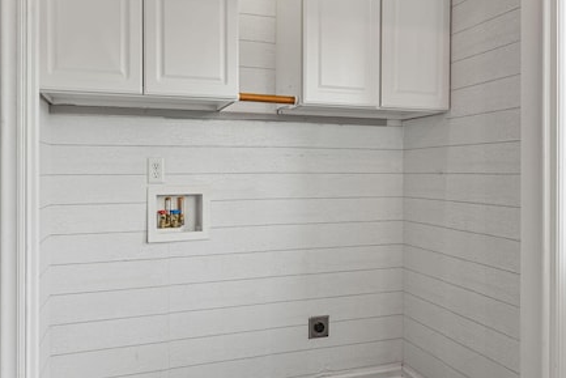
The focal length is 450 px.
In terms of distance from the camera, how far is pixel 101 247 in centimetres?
199

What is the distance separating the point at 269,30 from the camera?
89.6 inches

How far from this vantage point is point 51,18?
1.52 metres

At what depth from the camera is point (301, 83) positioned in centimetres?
202

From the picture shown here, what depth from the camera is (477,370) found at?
2166 millimetres

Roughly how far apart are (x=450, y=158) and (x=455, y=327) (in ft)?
2.62

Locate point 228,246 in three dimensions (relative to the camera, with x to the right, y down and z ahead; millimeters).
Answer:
(-277, 283, 2245)

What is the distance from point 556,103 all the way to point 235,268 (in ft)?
4.87

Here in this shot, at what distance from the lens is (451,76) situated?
7.42ft

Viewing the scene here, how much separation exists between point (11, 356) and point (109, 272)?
0.98 meters

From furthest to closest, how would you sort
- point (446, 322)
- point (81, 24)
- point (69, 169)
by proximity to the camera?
point (446, 322), point (69, 169), point (81, 24)

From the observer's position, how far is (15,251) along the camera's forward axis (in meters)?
1.04

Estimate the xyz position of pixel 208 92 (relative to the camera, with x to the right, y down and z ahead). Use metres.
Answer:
(-0.30, -0.39, 1.79)

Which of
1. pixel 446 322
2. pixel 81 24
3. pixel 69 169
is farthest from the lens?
pixel 446 322

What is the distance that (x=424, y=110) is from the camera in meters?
2.24

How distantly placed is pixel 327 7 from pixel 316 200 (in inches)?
37.8

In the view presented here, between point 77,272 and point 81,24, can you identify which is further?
point 77,272

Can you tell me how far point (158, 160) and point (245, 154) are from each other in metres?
0.43

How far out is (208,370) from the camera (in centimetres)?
223

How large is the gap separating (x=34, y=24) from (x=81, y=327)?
1388mm

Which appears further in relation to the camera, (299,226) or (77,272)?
(299,226)

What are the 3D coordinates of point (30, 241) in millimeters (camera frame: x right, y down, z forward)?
(-635, 132, 1086)

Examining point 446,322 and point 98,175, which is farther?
point 446,322
